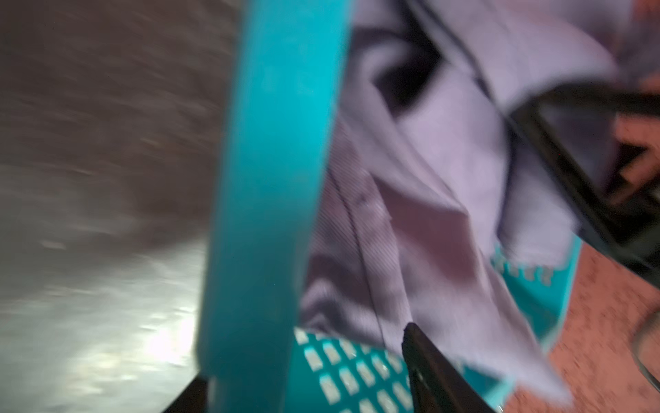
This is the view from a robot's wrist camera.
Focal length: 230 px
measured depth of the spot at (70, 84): 0.092 meters
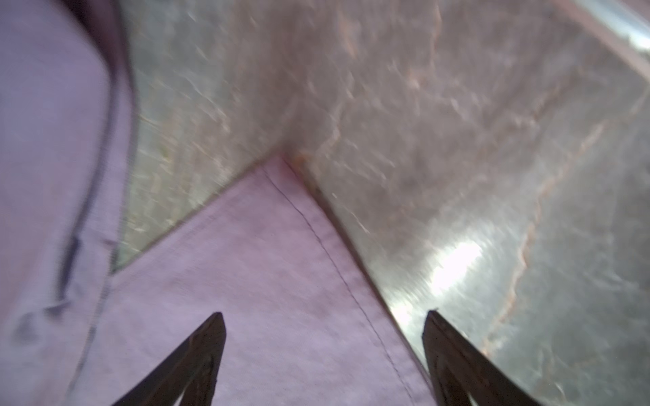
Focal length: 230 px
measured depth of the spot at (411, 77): 0.126 meters
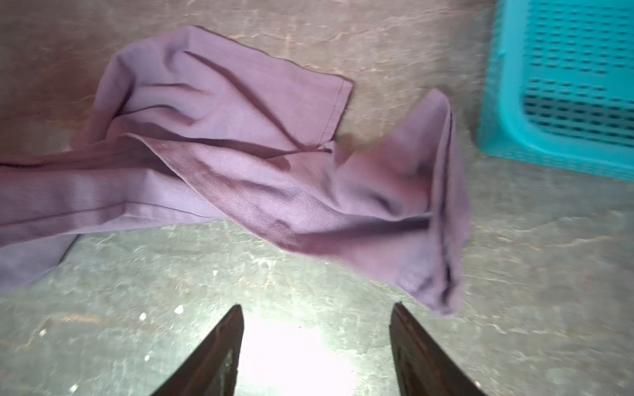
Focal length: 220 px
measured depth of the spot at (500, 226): 0.233 meters
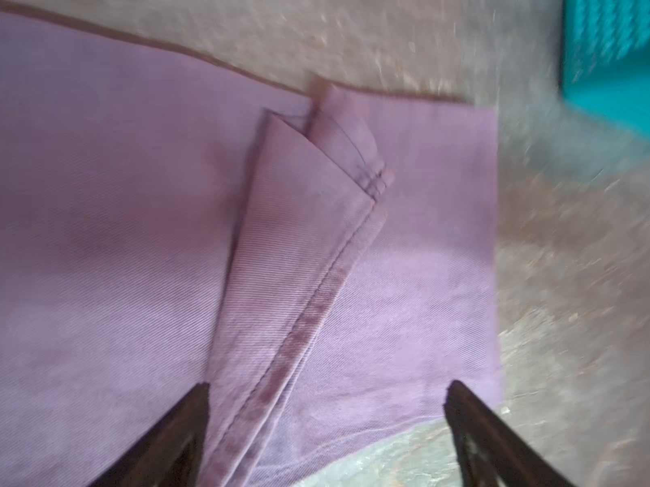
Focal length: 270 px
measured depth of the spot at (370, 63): 0.211 meters
